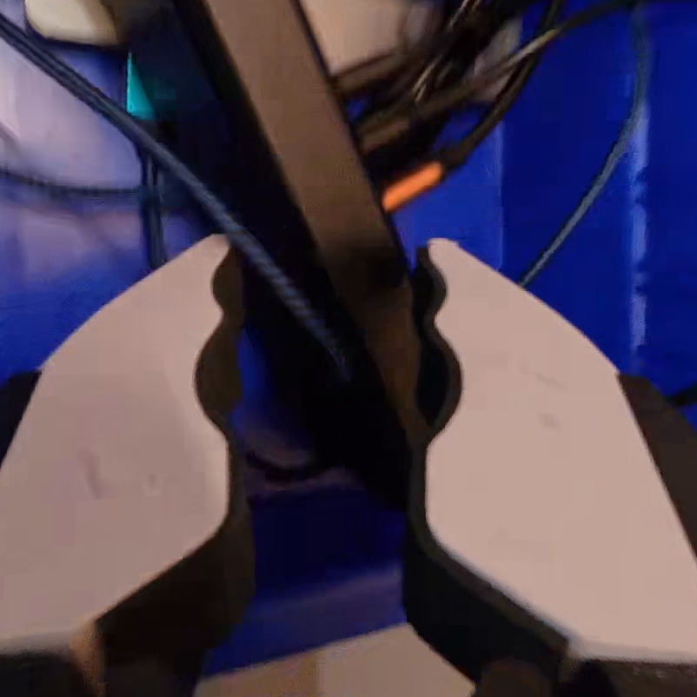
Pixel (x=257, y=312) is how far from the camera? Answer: Close to 6.8 inches.
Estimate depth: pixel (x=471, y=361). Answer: 3.8 inches, roughly.
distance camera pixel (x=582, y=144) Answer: The camera is 7.7 inches from pixel (x=582, y=144).
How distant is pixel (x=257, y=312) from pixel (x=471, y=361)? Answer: 3.5 inches
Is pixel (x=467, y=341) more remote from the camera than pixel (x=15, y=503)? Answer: yes
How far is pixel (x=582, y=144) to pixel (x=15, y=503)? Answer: It comes to 6.8 inches.
